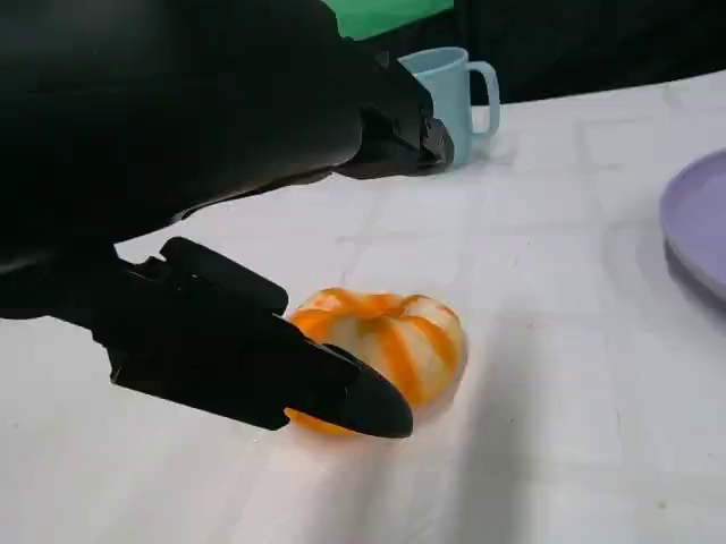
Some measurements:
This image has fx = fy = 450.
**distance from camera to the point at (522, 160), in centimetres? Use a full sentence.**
Measured from the camera, the point at (522, 160) is 42.6 cm away.

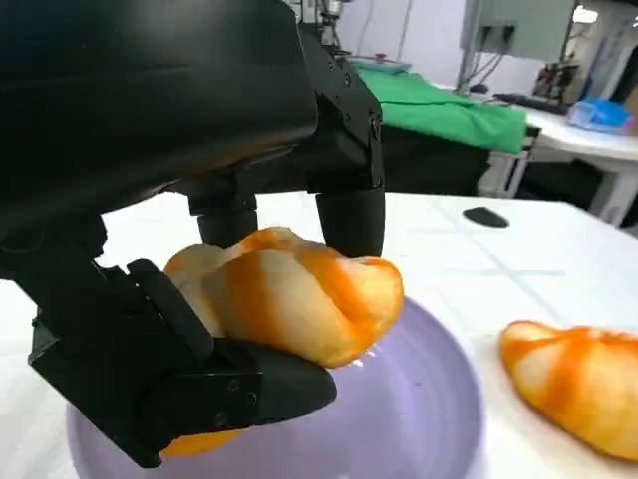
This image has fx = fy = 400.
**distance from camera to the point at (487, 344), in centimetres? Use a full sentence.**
Measured from the camera, the point at (487, 344) is 28.2 cm away.

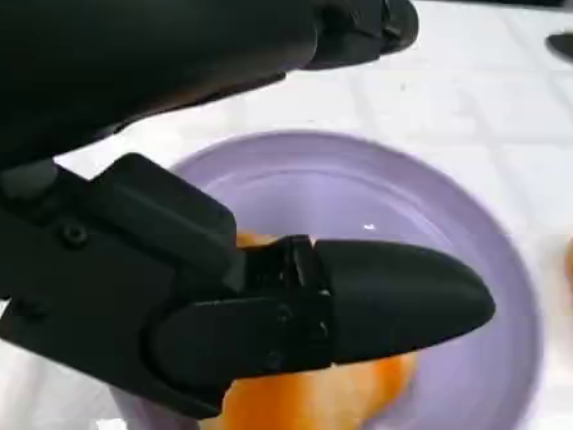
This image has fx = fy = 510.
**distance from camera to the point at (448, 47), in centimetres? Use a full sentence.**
Measured from the camera, the point at (448, 47) is 44.7 cm away.

